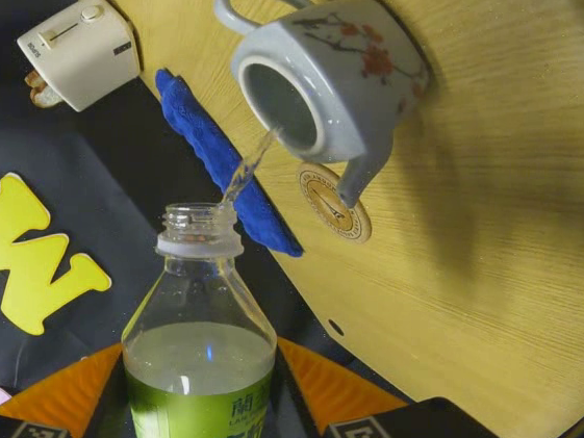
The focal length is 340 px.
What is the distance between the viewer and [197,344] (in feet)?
0.322

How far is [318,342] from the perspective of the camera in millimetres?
835

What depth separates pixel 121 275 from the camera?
0.578 m

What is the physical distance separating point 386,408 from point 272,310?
0.698 m

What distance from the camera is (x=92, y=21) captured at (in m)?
0.298

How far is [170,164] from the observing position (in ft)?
1.888

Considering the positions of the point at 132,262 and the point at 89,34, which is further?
the point at 132,262

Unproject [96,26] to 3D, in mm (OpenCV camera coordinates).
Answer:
(-232, -292, 303)

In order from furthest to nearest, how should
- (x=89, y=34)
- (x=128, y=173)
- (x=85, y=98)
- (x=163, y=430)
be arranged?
(x=128, y=173)
(x=85, y=98)
(x=89, y=34)
(x=163, y=430)

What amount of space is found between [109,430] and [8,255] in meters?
0.634

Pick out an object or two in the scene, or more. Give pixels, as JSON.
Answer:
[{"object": "open teapot", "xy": [325, 84]}, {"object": "tilted water bottle", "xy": [199, 370]}]

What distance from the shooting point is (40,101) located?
1.435 feet

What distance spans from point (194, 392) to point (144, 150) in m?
0.558

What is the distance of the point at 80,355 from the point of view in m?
0.583

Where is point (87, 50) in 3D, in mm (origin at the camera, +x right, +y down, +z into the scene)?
(-246, -253, 312)

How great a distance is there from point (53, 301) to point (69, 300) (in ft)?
0.119

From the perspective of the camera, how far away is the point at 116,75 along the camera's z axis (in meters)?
0.395

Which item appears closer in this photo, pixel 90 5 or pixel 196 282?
pixel 196 282
